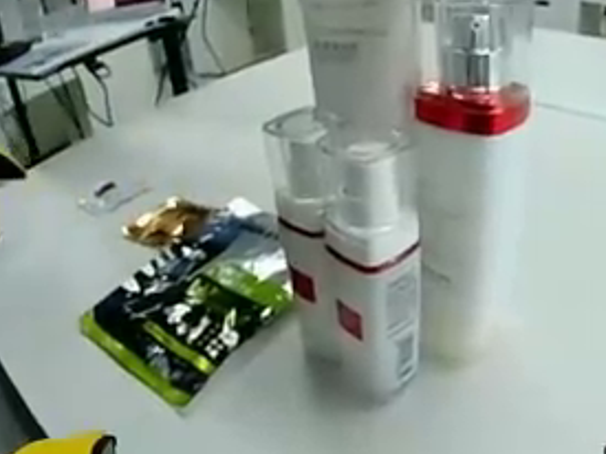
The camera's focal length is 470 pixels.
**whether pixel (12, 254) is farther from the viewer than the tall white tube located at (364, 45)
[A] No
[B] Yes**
[B]

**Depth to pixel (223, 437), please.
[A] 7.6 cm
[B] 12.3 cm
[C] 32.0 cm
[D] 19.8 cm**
[D]

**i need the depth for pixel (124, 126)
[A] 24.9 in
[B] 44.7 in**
[A]

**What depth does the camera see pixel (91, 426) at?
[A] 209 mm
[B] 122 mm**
[A]

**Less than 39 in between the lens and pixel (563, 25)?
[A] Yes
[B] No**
[B]

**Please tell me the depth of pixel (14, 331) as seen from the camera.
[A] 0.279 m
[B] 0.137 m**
[A]

